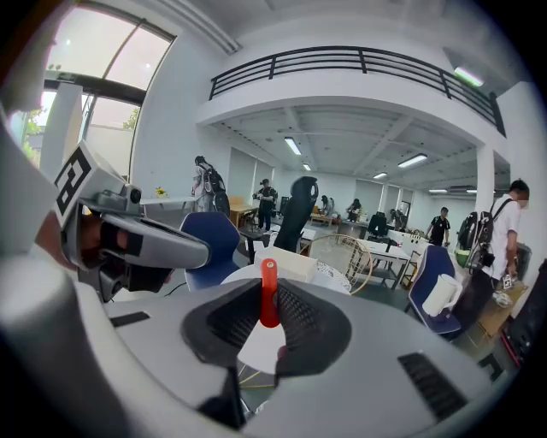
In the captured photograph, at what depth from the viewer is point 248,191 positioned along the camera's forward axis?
4.788 m

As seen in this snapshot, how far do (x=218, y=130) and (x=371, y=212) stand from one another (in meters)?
6.271

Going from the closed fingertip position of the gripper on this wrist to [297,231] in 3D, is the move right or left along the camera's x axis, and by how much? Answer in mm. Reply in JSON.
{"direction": "right", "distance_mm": 247}

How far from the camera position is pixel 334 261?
8.458ft

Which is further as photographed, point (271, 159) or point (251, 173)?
point (271, 159)

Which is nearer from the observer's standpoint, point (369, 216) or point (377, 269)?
point (377, 269)

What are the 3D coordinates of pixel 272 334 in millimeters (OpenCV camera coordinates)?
(1, 301, 266)

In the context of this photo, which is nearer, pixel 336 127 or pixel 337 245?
pixel 336 127

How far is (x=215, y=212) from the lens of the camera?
0.929 meters

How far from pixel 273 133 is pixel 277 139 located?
0.339 metres

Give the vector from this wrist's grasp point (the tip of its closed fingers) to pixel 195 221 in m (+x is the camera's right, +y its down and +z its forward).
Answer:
(-0.511, -0.021, 0.696)

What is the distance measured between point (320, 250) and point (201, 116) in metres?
4.151

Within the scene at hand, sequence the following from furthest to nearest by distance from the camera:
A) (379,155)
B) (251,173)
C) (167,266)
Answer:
(251,173) > (379,155) > (167,266)

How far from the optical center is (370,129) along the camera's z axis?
197.6 centimetres

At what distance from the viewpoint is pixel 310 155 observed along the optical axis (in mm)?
4343

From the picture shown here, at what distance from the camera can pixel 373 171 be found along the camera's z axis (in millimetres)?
4215

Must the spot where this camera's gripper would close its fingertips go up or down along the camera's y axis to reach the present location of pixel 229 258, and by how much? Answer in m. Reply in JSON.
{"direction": "down", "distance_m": 0.281}

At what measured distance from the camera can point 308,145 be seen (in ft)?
11.589

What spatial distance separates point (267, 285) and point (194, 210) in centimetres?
292.1

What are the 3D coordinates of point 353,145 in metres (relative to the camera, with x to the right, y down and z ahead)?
(2.217, -1.962, 2.901)

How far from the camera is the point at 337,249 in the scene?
3.225 m

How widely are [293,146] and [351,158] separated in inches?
93.38

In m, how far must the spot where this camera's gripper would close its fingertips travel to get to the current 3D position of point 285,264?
0.414

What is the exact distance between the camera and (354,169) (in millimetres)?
4625

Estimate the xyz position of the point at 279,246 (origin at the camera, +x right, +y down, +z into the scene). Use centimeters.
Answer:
(5.7, 23.2, 99.5)

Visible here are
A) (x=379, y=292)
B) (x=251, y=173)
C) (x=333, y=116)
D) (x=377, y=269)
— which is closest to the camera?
(x=379, y=292)

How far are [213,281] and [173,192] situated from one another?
2.430 meters
